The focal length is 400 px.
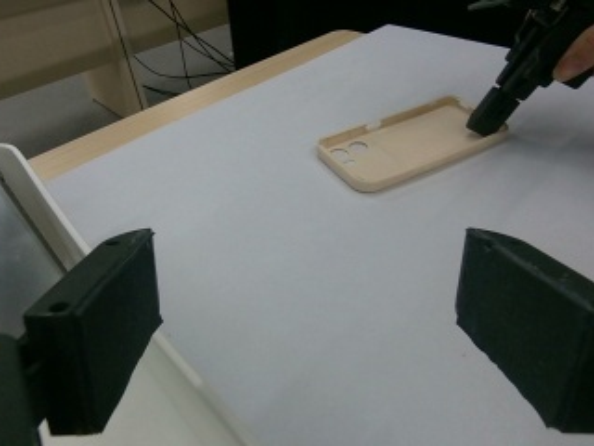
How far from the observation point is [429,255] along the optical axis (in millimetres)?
278

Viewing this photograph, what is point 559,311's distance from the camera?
73 millimetres

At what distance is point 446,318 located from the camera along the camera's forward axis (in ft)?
0.787

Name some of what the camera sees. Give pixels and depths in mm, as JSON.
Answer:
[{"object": "beige case", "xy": [411, 142], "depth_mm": 384}]

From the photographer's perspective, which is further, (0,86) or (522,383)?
(0,86)

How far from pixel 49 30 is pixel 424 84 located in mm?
1447

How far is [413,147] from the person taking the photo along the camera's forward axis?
14.85 inches

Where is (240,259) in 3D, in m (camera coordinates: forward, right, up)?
(0.278, -0.040, -0.025)

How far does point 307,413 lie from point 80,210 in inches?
9.66

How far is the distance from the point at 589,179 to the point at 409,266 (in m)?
0.185

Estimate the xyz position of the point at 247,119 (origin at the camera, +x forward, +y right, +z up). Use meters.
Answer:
(0.433, -0.053, 0.111)

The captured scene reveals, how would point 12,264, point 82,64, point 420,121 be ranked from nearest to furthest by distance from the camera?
point 12,264 < point 420,121 < point 82,64

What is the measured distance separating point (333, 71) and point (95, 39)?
1352 mm

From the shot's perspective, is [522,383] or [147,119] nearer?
[522,383]

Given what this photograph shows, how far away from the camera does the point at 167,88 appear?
6.643ft

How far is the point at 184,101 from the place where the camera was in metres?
0.522

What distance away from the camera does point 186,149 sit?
392 millimetres

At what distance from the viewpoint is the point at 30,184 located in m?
0.203
